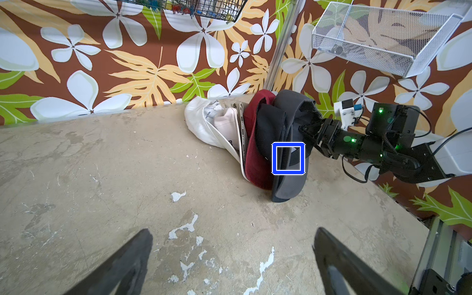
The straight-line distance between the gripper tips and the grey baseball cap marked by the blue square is 23.9 cm.
